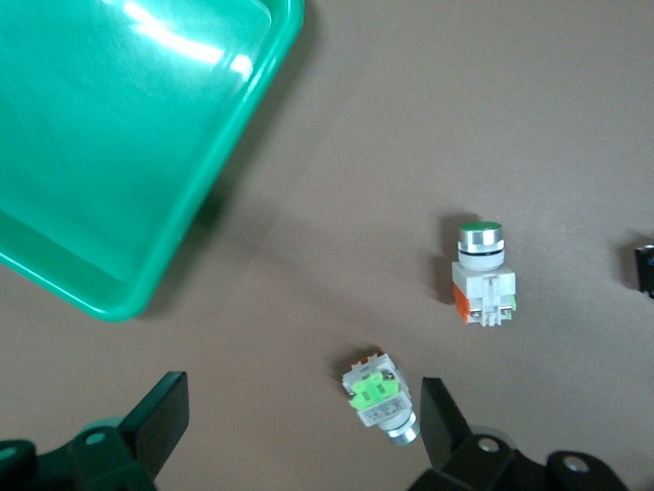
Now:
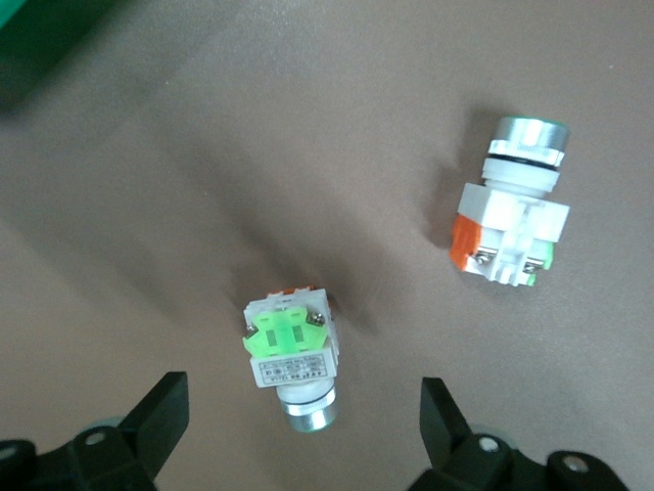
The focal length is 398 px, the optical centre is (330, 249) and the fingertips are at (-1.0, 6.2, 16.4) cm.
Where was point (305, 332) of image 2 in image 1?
[384, 386]
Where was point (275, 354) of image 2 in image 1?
[371, 404]
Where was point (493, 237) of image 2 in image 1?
[476, 302]
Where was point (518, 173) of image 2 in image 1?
[479, 261]
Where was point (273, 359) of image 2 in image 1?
[371, 408]
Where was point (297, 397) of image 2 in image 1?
[393, 425]
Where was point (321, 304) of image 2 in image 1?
[388, 365]
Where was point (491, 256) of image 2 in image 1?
[479, 312]
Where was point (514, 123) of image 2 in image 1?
[467, 234]
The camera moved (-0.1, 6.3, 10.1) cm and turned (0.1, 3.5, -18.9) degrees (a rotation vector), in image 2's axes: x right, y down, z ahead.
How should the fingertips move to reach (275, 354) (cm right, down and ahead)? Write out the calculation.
In image 1: (371, 404)
Lens distortion: small
With the camera's turn undone = (371, 404) rotated by (-0.1, -3.5, 18.9) degrees = (295, 406)
Parallax in y = 406 - 354 = 52 px
Pixels from centre = 406 - 249 = 157 px
Depth = (focal length * move down - pixels from centre * move ahead) / parallax = (398 * 6.3 - 157 * 10.1) / 52 = (2507.4 - 1585.7) / 52 = 921.7 / 52 = 17.7 cm
Right of the camera = (x - centre x) * depth / focal length = (275 - 330) * 17.7 / 398 = -2.4 cm
Down from the camera = (y - centre y) * depth / focal length = (354 - 249) * 17.7 / 398 = 4.7 cm
Offset = (right, down, depth) - fingertips = (-2.4, 4.7, 17.7) - (-1.0, 6.2, 16.4) = (-1.4, -1.5, 1.3) cm
Between the fingers? maybe
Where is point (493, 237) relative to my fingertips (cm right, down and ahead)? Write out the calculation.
In image 1: (476, 302)
Lens distortion: small
With the camera's turn undone = (476, 302) rotated by (-0.1, -3.5, 18.9) degrees = (425, 341)
Parallax in y = 341 - 237 = 104 px
Pixels from centre = 341 - 249 = 92 px
Depth = (focal length * move down - pixels from centre * move ahead) / parallax = (398 * 6.3 - 92 * 10.1) / 104 = (2507.4 - 929.2) / 104 = 1578.2 / 104 = 15.2 cm
Right of the camera = (x - centre x) * depth / focal length = (493 - 330) * 15.2 / 398 = 6.2 cm
Down from the camera = (y - centre y) * depth / focal length = (237 - 249) * 15.2 / 398 = -0.5 cm
Offset = (right, down, depth) - fingertips = (6.2, -0.5, 15.2) - (-1.0, 6.2, 16.4) = (7.2, -6.7, -1.2) cm
Between the fingers? no
